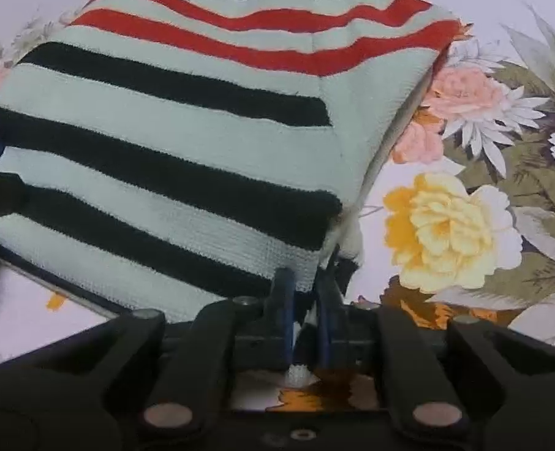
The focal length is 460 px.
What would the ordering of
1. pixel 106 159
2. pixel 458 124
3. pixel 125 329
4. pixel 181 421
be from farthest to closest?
pixel 458 124
pixel 106 159
pixel 125 329
pixel 181 421

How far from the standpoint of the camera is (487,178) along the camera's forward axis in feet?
0.688

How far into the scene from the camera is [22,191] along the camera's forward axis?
0.188 m

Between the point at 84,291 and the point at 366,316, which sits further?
the point at 84,291

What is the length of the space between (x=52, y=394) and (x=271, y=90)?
16.3 cm

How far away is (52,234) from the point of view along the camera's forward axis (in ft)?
0.608

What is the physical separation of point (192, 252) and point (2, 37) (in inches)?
13.15

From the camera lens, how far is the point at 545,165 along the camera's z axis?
210 millimetres

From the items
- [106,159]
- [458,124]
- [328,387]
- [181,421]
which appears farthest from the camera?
[458,124]

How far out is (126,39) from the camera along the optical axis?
221 mm

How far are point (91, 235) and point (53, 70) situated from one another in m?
0.100

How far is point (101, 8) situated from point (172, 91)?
0.301 ft

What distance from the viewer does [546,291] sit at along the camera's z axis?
0.566ft

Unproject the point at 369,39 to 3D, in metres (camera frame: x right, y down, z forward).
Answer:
(0.045, -0.093, 0.212)

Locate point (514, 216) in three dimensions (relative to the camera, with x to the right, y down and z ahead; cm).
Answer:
(11.2, -0.3, 19.6)

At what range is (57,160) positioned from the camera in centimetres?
19.3

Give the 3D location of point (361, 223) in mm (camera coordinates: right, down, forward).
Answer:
(37, 0, 203)

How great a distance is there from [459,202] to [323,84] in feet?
0.277

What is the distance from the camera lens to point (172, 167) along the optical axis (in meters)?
0.181

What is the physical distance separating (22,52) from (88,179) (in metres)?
0.219

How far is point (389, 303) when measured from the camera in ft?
0.591

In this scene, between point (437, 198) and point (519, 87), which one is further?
point (519, 87)

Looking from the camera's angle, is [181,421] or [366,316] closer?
[181,421]
